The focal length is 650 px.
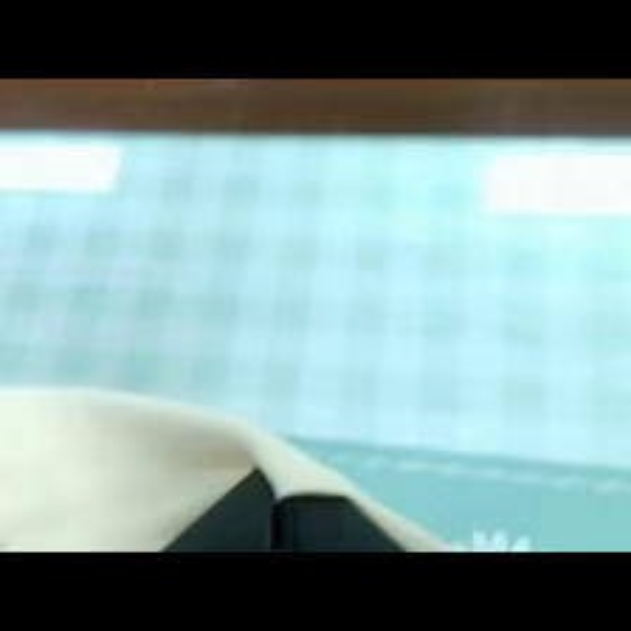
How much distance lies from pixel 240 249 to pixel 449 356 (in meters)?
0.260

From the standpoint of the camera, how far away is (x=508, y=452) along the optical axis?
0.612 m

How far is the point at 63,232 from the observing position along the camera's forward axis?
77.9cm

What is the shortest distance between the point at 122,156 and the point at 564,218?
0.523m

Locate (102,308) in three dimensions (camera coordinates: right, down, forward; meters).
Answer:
(-0.194, -0.048, 0.734)

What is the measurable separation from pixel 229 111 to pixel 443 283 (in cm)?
35.0

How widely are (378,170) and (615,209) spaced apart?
25.5 cm

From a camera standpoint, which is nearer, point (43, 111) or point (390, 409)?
point (390, 409)

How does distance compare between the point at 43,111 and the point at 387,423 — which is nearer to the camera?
the point at 387,423

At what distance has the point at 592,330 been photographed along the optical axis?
0.645 metres

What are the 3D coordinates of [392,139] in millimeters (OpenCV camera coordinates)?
(140, -249, 761)

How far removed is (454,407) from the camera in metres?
0.635

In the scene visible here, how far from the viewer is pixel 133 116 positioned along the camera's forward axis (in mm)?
832

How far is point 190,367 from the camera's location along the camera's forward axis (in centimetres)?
69.2

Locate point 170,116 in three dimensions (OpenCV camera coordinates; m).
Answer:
(-0.131, -0.298, 0.822)

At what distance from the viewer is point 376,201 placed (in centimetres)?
73.5

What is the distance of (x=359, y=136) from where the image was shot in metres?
0.768

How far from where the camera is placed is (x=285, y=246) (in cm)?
72.9

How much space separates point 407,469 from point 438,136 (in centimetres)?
39.2

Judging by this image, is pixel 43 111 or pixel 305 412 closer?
pixel 305 412

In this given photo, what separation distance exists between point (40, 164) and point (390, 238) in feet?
1.486
